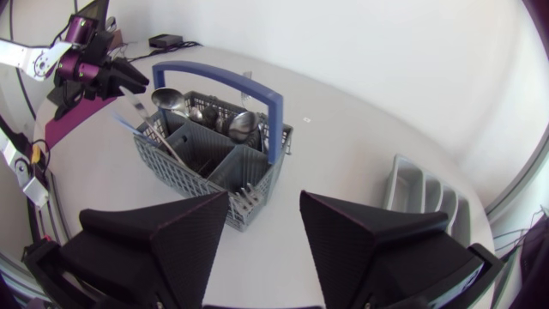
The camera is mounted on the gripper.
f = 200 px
> Please report the distance between the lens and the spot at x=214, y=63.
A. 118.5 cm
B. 75.8 cm
B. 75.8 cm
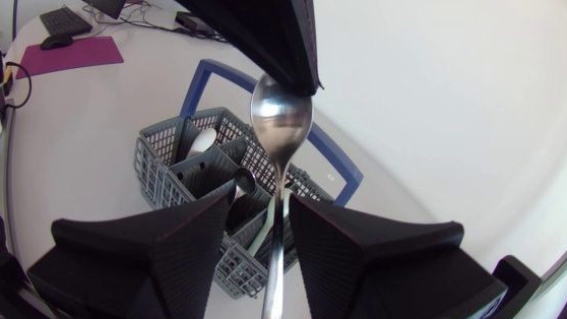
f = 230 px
> Please report the distance between the lens and the spot at x=171, y=10.
A. 273.3 cm
B. 110.8 cm
C. 174.0 cm
B. 110.8 cm
